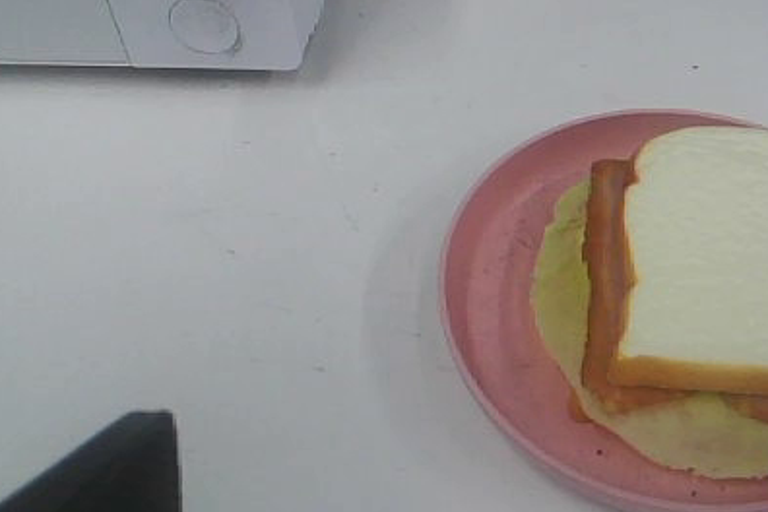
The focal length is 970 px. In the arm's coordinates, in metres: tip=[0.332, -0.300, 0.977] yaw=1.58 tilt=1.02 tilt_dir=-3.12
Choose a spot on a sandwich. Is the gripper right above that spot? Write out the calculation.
Sandwich: at (708, 293)
Going straight down, the gripper lands: below the picture
Error right in the picture ≈ 0.090 m
Error up in the picture ≈ 0.157 m
Picture right, in the arm's axes = (cos(yaw), sin(yaw)) = (cos(1.58), sin(1.58)) = (-0.009, 1.000)
Picture up, in the arm's axes = (-sin(yaw), cos(yaw)) = (-1.000, -0.009)
Move = error right · picture right + error up · picture up = 0.090 · (-0.009, 1.000) + 0.157 · (-1.000, -0.009) = (-0.158, 0.089) m
Target = tip + move = (0.332, -0.300) + (-0.158, 0.089) = (0.174, -0.211) m
Distance to move = √((-0.158)² + 0.089²) = 0.181 m
Lined up (within 0.02 m)? 0.181 ≥ 0.02, so no
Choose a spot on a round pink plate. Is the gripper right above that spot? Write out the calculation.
Round pink plate: at (511, 375)
Going straight down, the gripper lands: below the picture
Error right in the picture ≈ 0.015 m
Error up in the picture ≈ 0.149 m
Picture right, in the arm's axes = (cos(yaw), sin(yaw)) = (cos(1.58), sin(1.58)) = (-0.009, 1.000)
Picture up, in the arm's axes = (-sin(yaw), cos(yaw)) = (-1.000, -0.009)
Move = error right · picture right + error up · picture up = 0.015 · (-0.009, 1.000) + 0.149 · (-1.000, -0.009) = (-0.149, 0.014) m
Target = tip + move = (0.332, -0.300) + (-0.149, 0.014) = (0.183, -0.286) m
Distance to move = √((-0.149)² + 0.014²) = 0.150 m
Lined up (within 0.02 m)? 0.150 ≥ 0.02, so no
